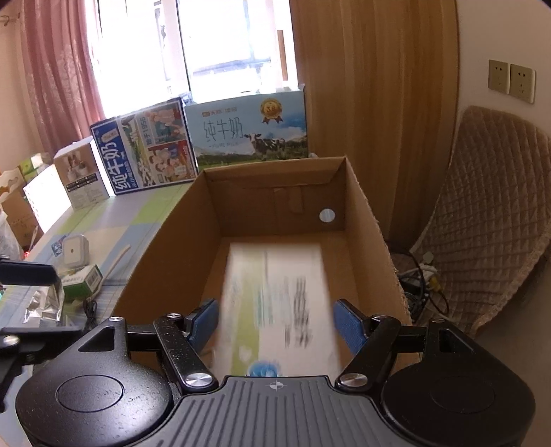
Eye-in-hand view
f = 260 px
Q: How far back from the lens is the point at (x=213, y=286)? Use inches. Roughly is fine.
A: Its depth is about 15 inches.
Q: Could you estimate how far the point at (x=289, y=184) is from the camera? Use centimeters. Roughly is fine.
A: Around 40 centimeters.
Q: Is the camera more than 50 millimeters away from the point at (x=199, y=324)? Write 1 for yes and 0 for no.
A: 1
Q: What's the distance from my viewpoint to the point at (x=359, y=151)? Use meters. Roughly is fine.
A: Looks like 0.72 meters.
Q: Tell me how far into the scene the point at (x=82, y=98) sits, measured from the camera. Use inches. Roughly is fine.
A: The depth is 49 inches.
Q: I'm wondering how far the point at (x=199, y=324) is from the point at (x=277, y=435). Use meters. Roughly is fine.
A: It comes to 0.07 meters.
